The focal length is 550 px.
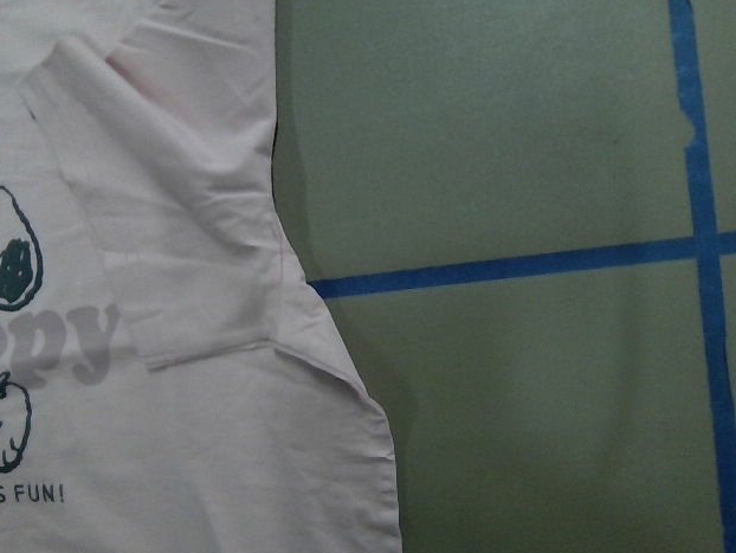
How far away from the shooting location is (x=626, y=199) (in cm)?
24.8

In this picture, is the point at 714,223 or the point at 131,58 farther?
the point at 131,58

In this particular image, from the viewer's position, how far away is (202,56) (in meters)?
0.284

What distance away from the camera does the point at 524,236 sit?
257 mm

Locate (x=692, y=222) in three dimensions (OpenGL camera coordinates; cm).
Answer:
(14.5, 2.4, -24.4)

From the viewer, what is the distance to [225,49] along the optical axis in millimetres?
281

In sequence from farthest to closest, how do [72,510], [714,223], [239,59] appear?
1. [72,510]
2. [239,59]
3. [714,223]

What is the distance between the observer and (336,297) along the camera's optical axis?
275 millimetres

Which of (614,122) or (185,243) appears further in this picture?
(185,243)

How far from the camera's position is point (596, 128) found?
0.250 metres

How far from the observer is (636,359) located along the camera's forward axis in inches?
9.83

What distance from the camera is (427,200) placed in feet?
0.870

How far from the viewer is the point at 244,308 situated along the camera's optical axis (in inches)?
10.86

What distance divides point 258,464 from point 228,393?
0.039 meters

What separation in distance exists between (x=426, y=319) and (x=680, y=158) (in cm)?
13.6

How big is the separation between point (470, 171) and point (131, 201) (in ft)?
0.582

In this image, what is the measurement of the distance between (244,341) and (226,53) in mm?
148

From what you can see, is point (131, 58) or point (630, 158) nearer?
point (630, 158)

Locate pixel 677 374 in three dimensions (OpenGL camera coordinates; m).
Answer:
(0.140, -0.045, -0.247)

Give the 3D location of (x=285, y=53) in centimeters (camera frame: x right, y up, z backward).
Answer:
(-4.1, 11.2, -27.6)

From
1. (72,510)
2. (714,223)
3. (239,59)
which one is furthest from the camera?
(72,510)

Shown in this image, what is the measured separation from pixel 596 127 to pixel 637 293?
0.256 ft

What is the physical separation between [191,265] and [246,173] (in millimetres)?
56
